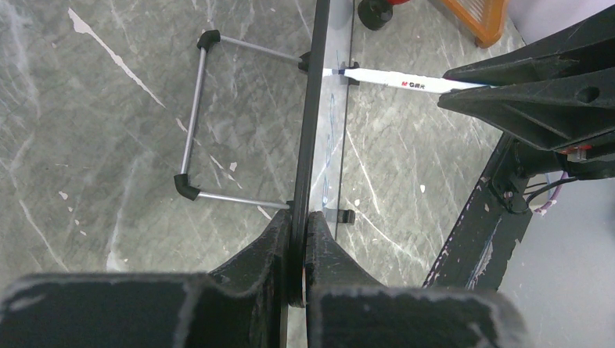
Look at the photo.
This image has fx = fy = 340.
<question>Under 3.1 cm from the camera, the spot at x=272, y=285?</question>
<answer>nope</answer>
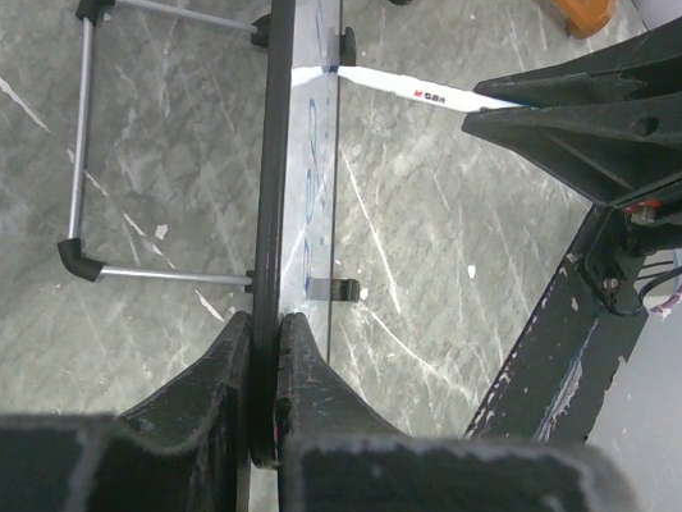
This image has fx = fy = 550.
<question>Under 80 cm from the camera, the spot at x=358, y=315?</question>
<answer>yep</answer>
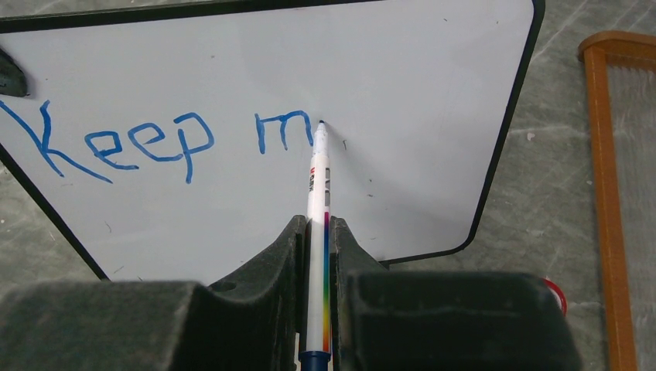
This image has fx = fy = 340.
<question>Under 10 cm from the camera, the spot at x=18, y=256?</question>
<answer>nope</answer>
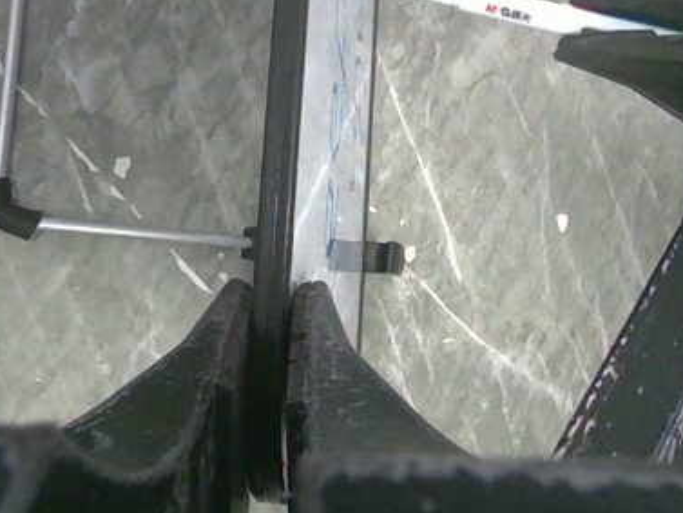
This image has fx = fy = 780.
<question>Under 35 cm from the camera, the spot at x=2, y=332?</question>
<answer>yep</answer>
